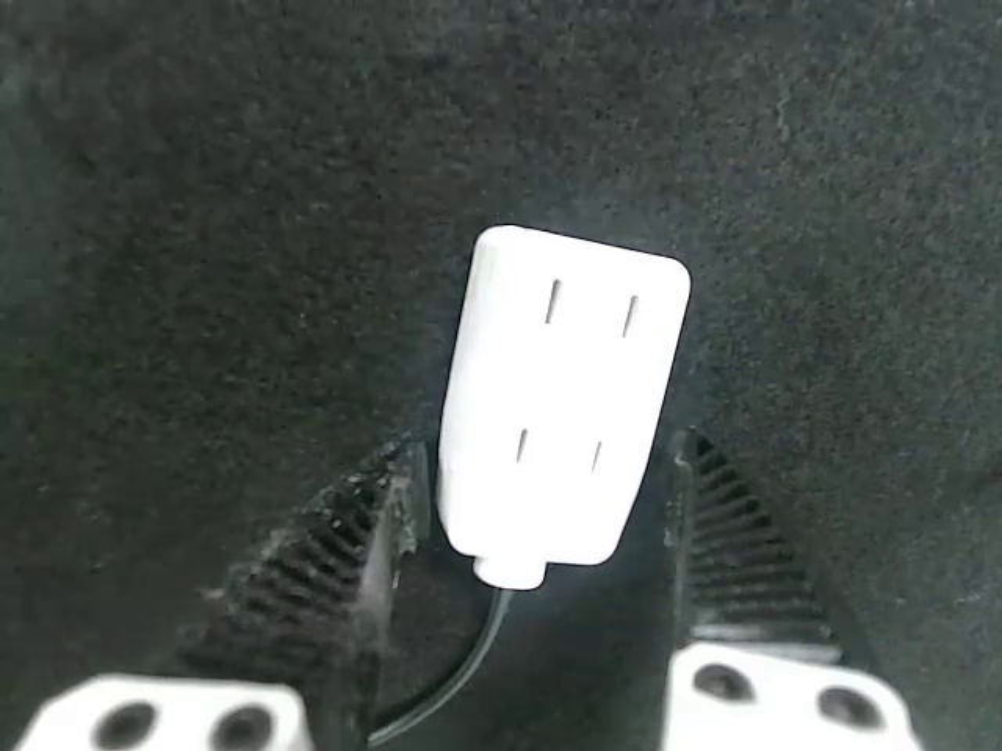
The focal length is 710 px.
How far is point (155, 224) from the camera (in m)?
0.112
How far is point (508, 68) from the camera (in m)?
0.114
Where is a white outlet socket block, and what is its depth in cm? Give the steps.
Pixel: (556, 391)
Opposite edges: (513, 589), (588, 241)
Size in the image = √((588 - 513)² + (589 - 241)²) = 356 px
True size ≈ 5.5 cm
Distance = focal length × true size / size in the image = 710 × 5.5 / 356 = 11.0 cm
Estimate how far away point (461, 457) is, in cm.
10.6
